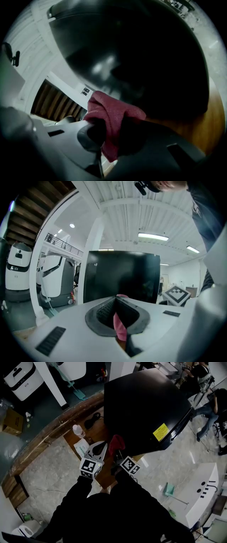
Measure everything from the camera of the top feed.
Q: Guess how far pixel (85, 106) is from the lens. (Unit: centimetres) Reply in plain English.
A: The camera is separated from pixel (85, 106) by 94.5 centimetres.
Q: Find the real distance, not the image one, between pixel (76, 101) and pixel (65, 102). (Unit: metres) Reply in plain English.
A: The estimated distance from pixel (65, 102) to pixel (76, 101) is 1.339 metres.
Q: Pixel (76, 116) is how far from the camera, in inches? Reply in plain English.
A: Seen from the camera, pixel (76, 116) lies at a depth of 85.6 inches.
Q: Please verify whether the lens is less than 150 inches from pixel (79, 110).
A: Yes.
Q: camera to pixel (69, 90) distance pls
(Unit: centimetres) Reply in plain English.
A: The camera is separated from pixel (69, 90) by 95.9 centimetres.
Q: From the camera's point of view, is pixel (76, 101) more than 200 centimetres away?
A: No.
